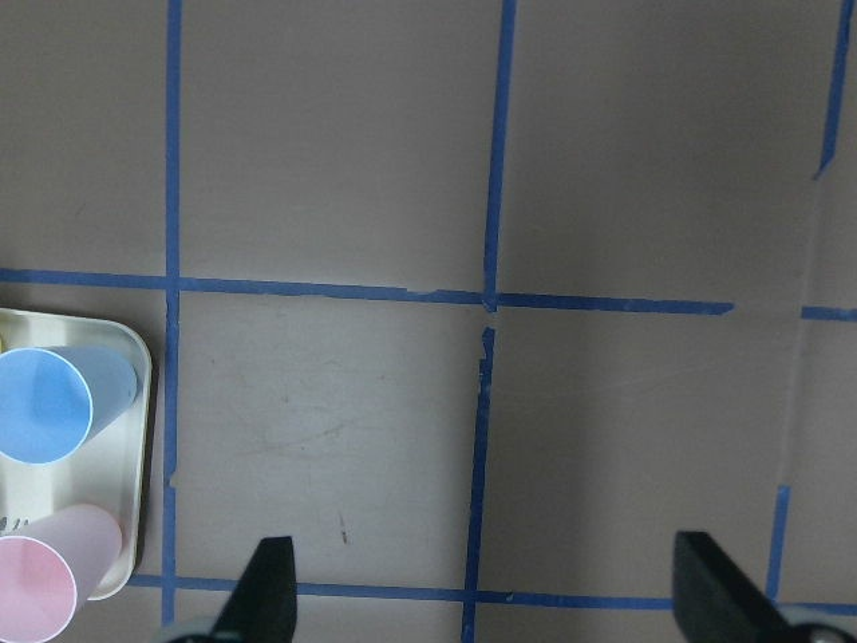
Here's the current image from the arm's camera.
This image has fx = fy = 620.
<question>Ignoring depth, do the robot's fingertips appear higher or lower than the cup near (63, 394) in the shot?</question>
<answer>lower</answer>
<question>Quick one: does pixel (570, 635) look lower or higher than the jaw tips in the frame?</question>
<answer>lower</answer>
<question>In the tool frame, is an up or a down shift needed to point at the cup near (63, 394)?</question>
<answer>down</answer>
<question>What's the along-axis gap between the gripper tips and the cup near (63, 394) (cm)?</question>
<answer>29.4</answer>
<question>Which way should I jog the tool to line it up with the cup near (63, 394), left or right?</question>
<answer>left</answer>
